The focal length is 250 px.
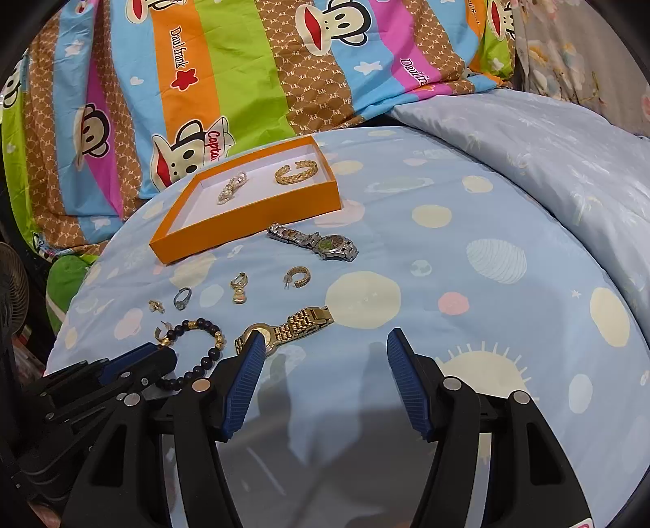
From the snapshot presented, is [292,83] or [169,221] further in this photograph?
[292,83]

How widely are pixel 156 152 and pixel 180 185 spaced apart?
0.133 metres

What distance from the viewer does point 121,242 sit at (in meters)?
0.331

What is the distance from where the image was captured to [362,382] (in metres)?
0.121

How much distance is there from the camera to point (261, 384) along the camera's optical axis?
0.131 metres

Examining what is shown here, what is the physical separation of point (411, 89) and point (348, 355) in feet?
1.908

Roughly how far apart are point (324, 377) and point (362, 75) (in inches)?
22.92

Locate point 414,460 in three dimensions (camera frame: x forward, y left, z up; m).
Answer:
(0.087, -0.041, -0.086)

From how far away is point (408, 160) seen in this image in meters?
0.292

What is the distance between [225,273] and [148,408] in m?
0.156

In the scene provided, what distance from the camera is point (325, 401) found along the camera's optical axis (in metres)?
0.118

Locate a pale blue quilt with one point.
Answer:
(548, 154)

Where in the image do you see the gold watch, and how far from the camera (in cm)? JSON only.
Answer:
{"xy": [284, 329], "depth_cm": 15.1}

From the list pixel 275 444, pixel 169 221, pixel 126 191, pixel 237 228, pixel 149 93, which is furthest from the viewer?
pixel 126 191

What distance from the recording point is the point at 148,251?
282 mm

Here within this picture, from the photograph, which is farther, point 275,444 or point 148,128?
point 148,128

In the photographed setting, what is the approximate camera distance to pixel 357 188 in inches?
10.22

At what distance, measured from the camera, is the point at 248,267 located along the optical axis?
0.205m

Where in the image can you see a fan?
(12, 276)

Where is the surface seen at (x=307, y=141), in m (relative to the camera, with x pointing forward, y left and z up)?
(0.365, 0.031, 0.212)
